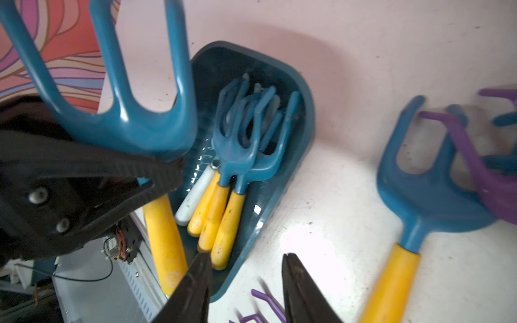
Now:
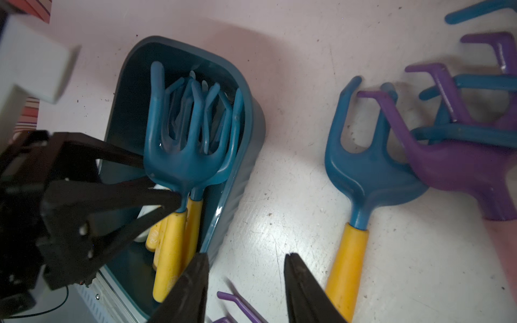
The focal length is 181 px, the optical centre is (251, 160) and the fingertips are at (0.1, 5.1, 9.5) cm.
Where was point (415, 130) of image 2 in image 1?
[487, 158]
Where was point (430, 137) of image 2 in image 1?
[505, 167]
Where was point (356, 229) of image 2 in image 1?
[406, 250]
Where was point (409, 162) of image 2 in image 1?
[476, 191]
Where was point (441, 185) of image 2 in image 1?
[514, 219]
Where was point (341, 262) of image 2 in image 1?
[386, 282]
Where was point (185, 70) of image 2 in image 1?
[242, 75]
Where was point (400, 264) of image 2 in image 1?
[454, 295]
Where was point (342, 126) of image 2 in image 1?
[399, 145]
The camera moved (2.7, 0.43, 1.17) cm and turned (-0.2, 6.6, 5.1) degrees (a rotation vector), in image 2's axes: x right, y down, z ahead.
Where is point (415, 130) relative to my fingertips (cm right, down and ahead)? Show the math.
In image 1: (487, 158)
Lens distortion: small
Corrected for the turn = (487, 158) rotated by (0.2, -6.6, -5.1) degrees = (437, 140)
Shift in x = 437 - 415 = 22 px
Pixels from centre = 437 - 251 = 186 px
Depth = (focal length × move right - pixels from centre × move ahead) / shift = (181 × 2.7 - 186 × 1.17) / 22 = (488.7 - 217.62) / 22 = 271.08 / 22 = 12.3 cm
Right of the camera = (x - centre x) × depth / focal length = (415 - 251) × 12.3 / 181 = 11.1 cm
Down from the camera = (y - centre y) × depth / focal length = (130 - 160) × 12.3 / 181 = -2.0 cm
Offset = (right, down, depth) - fingertips = (11.1, -2.0, 12.3) - (0.1, 5.1, 9.5) = (11.0, -7.1, 2.8) cm
If I closed now, would that point be between the fingertips? no
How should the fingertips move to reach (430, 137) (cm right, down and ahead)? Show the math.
In image 1: (505, 167)
Lens distortion: small
Corrected for the turn = (505, 167) rotated by (0.2, -6.6, -5.1) degrees = (451, 147)
Shift in x = 451 - 430 = 21 px
Pixels from centre = 451 - 251 = 200 px
Depth = (focal length × move right - pixels from centre × move ahead) / shift = (181 × 2.7 - 200 × 1.17) / 21 = (488.7 - 234) / 21 = 254.7 / 21 = 12.1 cm
Right of the camera = (x - centre x) × depth / focal length = (430 - 251) × 12.1 / 181 = 12.0 cm
Down from the camera = (y - centre y) × depth / focal length = (137 - 160) × 12.1 / 181 = -1.5 cm
Offset = (right, down, depth) - fingertips = (12.0, -1.5, 12.1) - (0.1, 5.1, 9.5) = (11.9, -6.6, 2.6) cm
If I closed now, would that point be between the fingertips? no
